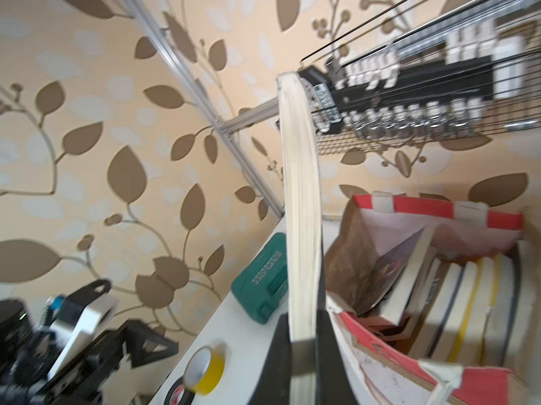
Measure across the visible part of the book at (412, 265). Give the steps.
Actual span ~ 15.8 cm
Opposite edges: (377, 325), (433, 232)
Apparent span = sqrt((433 - 377)**2 + (325 - 232)**2) = 109 px
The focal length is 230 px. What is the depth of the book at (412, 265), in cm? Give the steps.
Depth = focal length * actual span / apparent span = 230 * 15.8 / 109 = 33.3 cm
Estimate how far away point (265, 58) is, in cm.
57.8
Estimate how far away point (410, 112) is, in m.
0.314
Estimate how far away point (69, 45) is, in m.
0.606
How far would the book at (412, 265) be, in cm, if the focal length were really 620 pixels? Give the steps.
Depth = focal length * actual span / apparent span = 620 * 15.8 / 109 = 89.9 cm
